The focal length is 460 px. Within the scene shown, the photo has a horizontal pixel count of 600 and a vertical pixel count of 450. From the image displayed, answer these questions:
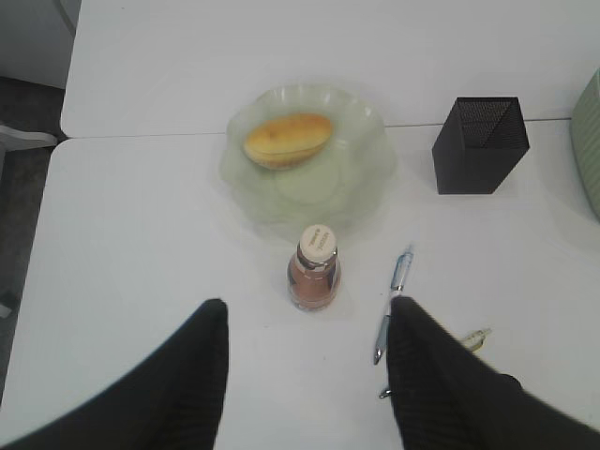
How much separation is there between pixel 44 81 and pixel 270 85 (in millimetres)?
1131

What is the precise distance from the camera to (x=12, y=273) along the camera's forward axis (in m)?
1.282

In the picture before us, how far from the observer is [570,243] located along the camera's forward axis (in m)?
0.575

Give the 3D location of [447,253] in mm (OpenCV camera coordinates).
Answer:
(181, 54, 569)

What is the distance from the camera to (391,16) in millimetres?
732

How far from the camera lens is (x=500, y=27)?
0.721 meters

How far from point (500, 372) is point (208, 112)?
1.624 feet

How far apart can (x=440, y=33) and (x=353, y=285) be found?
0.427 m

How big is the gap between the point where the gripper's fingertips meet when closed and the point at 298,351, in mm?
420

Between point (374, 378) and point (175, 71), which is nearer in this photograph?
point (374, 378)

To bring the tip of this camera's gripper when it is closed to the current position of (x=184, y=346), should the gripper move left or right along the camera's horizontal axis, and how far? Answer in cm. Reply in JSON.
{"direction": "left", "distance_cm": 2.5}

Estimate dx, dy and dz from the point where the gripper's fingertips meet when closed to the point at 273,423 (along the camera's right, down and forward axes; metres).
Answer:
(-0.031, 0.193, 0.369)

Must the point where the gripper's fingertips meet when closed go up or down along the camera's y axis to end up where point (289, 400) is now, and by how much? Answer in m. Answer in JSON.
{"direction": "down", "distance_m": 0.174}

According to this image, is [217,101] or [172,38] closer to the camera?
[217,101]

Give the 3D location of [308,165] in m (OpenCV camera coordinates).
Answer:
(0.011, -0.060, 0.617)

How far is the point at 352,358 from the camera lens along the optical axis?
517 mm

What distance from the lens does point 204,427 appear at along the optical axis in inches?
3.79

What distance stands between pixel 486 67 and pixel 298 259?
0.460m

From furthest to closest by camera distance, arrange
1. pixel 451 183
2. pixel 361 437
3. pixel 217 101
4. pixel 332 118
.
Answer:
pixel 217 101
pixel 332 118
pixel 451 183
pixel 361 437

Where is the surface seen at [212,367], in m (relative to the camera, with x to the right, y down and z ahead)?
(-0.019, 0.034, 0.101)

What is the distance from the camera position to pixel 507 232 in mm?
581

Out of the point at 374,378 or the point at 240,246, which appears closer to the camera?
the point at 374,378

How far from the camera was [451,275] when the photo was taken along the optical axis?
558 mm

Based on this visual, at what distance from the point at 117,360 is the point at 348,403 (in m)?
0.259

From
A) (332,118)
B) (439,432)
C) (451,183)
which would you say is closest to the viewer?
(439,432)

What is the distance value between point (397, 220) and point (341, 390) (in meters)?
0.216

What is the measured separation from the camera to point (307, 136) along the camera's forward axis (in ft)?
1.885
